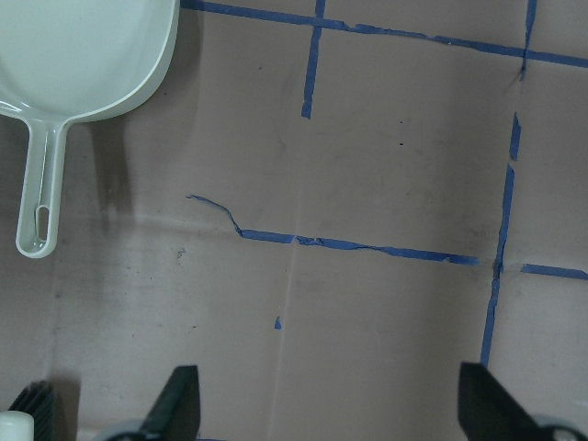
1. To get my fingers lined up with the white dustpan at (83, 60), which way and how far do I move sideways? I need it in millimetres.
241 left
2. How far should the end effector advance along its axis to be level with the white dustpan at (83, 60)? I need it in millimetres.
319
